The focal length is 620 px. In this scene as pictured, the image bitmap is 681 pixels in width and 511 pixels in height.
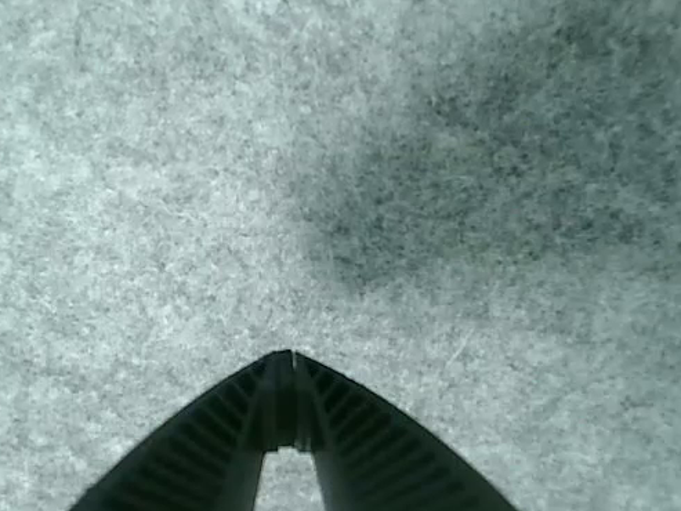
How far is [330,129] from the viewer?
13.1cm

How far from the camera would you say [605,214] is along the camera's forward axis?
0.14m

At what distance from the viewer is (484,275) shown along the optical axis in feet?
0.47

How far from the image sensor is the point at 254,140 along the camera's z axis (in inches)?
5.19

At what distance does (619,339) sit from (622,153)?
4.5 cm

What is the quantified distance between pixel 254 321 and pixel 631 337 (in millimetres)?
90

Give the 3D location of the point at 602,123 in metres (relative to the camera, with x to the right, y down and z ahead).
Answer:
(0.055, -0.028, 0.132)

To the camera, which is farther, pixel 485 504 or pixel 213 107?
pixel 213 107

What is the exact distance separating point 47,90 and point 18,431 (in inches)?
3.43

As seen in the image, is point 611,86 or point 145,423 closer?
point 611,86

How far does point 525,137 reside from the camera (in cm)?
13.3

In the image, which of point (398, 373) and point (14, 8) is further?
point (398, 373)

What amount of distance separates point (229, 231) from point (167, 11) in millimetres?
46

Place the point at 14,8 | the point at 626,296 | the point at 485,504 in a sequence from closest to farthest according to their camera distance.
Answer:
the point at 485,504 < the point at 14,8 < the point at 626,296

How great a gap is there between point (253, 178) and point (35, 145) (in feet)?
0.15

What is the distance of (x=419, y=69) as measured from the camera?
12.7cm

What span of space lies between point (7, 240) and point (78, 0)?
55 millimetres

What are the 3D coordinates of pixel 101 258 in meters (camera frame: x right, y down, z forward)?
(-0.054, 0.001, 0.141)

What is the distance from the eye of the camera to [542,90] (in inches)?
5.09

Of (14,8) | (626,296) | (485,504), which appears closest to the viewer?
(485,504)

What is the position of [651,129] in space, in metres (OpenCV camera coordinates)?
(0.065, -0.026, 0.133)

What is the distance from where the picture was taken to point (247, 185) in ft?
0.44

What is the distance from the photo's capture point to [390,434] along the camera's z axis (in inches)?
4.03
